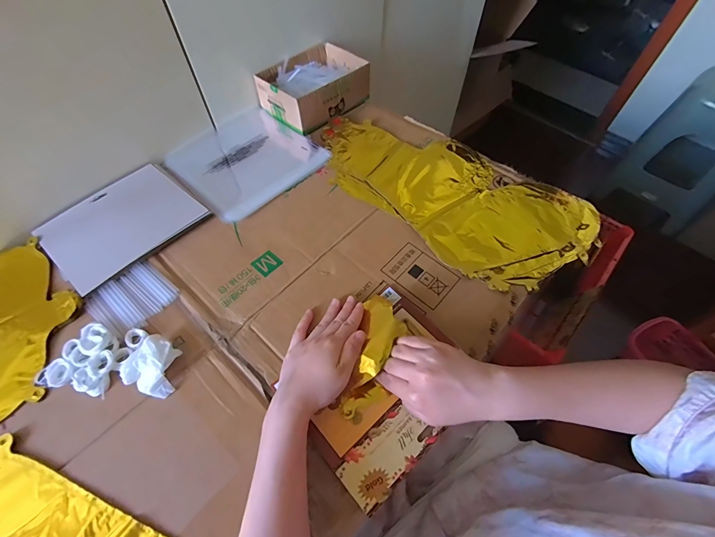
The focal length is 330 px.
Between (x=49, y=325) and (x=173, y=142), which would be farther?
(x=173, y=142)

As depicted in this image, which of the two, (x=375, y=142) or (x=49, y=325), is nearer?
(x=49, y=325)

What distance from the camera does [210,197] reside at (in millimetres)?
535

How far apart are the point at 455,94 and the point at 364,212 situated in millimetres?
1096

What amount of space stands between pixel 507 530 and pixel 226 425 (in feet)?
1.020

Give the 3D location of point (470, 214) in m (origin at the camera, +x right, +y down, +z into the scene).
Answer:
(0.176, -0.084, 0.522)

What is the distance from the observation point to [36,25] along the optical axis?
0.507 meters

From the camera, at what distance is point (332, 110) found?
63.9 centimetres

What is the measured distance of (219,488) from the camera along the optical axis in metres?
0.330

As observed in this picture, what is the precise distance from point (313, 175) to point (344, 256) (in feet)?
0.598

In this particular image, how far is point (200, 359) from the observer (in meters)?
0.395

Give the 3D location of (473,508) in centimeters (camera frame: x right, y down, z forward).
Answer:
(14.5, 29.9, 41.6)

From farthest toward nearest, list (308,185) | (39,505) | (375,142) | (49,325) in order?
(375,142), (308,185), (49,325), (39,505)

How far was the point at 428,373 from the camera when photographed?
12.85 inches

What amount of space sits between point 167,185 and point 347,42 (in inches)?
21.41

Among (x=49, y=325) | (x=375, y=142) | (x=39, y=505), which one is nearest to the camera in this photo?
(x=39, y=505)

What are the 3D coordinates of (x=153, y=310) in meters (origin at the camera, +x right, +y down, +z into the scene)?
(-0.261, 0.054, 0.428)

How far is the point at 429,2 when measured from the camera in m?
1.125

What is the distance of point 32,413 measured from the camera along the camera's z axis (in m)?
0.365

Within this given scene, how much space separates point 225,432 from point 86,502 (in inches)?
5.24

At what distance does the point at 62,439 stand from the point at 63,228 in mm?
304

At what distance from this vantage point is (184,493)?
1.070 feet

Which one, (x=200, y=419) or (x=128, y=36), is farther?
(x=128, y=36)
